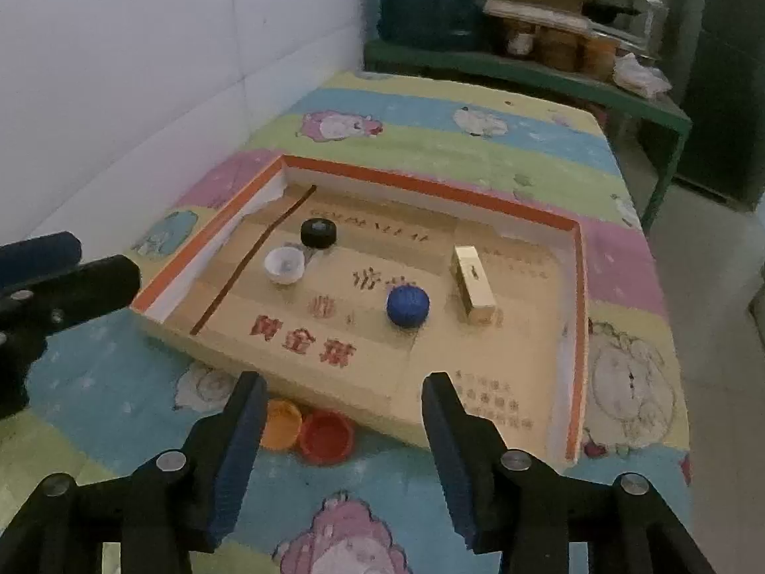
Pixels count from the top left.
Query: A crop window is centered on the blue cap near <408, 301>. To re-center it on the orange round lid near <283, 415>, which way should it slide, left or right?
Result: left
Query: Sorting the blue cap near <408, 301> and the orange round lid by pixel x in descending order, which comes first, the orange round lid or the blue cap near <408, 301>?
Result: the blue cap
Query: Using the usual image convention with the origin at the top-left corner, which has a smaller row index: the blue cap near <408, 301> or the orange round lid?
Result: the blue cap
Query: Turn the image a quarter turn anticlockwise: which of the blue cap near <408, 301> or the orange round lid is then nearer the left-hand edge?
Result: the blue cap
